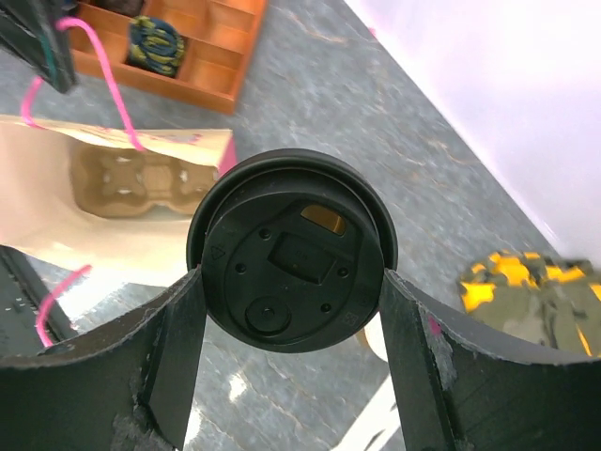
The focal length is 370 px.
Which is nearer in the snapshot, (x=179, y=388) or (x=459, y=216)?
(x=179, y=388)

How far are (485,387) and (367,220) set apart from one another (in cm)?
8.4

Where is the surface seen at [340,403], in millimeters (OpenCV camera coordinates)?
(60, 256, 529)

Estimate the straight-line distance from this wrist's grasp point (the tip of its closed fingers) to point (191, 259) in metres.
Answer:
0.044

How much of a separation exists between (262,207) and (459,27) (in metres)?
0.619

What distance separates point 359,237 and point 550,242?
0.696m

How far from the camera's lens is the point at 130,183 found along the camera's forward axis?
50.2 centimetres

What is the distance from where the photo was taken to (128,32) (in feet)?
1.961

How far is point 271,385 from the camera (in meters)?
0.518

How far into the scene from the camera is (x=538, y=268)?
63.6 cm

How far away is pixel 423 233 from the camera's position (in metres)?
0.626

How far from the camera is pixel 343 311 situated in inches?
5.84

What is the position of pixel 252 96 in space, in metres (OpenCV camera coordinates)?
(-0.080, -0.224, 0.630)

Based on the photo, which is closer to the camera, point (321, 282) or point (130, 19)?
point (321, 282)

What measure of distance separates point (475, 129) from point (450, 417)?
0.703m

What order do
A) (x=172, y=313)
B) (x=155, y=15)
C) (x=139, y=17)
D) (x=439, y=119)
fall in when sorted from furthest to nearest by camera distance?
(x=439, y=119) > (x=155, y=15) > (x=139, y=17) > (x=172, y=313)

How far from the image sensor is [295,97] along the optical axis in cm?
64.6

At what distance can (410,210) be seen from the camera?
63.3 cm

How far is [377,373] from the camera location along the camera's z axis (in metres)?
0.551

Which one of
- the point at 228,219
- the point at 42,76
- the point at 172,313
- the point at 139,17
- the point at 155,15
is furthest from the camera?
the point at 155,15

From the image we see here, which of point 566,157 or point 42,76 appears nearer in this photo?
point 42,76

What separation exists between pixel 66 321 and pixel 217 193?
46.6 cm

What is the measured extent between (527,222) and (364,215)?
66.6cm

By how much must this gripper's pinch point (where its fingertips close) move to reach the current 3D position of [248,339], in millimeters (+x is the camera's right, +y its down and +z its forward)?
(-19, 26, 1)

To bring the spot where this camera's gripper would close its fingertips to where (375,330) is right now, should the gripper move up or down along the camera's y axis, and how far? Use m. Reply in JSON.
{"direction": "down", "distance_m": 0.110}

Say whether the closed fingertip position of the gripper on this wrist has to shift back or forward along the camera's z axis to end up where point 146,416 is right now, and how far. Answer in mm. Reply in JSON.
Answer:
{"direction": "back", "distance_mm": 67}

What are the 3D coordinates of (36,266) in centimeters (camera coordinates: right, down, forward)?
(-36.1, 5.5, 49.9)
